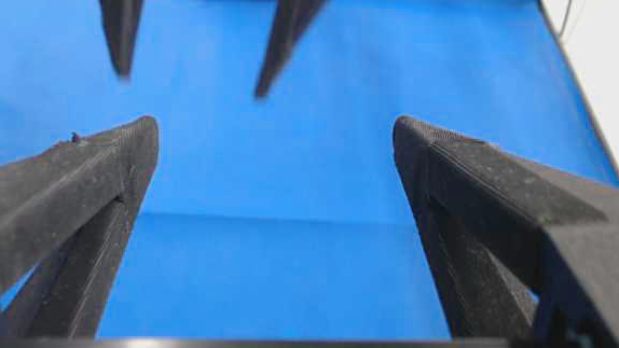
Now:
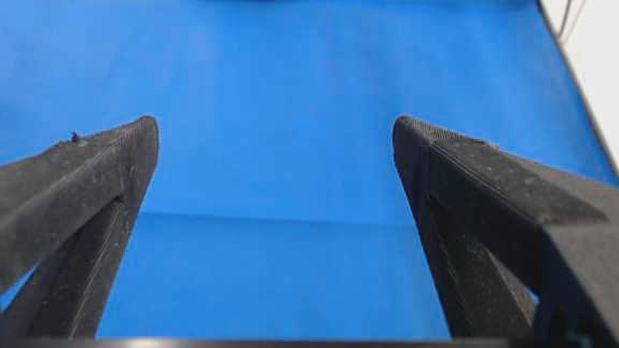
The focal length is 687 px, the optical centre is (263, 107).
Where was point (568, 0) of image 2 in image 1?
[569, 0]
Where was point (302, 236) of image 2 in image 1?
[302, 236]
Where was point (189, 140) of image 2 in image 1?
[189, 140]
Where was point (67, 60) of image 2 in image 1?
[67, 60]
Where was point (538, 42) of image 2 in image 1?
[539, 42]
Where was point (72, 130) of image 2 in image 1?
[72, 131]
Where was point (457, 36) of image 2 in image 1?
[458, 35]
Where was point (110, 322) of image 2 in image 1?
[109, 322]
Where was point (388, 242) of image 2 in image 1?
[389, 242]
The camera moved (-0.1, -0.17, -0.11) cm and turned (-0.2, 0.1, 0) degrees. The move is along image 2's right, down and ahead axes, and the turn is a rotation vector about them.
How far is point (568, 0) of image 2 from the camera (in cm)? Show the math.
Match in image 1: (569, 0)
Lens distortion: small
With the camera's turn undone = (569, 0) rotated by (0.2, -0.1, 0) degrees = (568, -2)
Parallax in y = -2 - 0 = -2 px, too small to triangulate
Depth ≈ 70.7 cm
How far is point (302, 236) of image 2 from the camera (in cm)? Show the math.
Match in image 1: (302, 236)
Lens distortion: small
With the camera's turn undone = (302, 236) rotated by (0.2, -0.1, 0) degrees = (301, 234)
Parallax in y = 234 - 236 = -2 px, too small to triangulate
Depth ≈ 48.9 cm
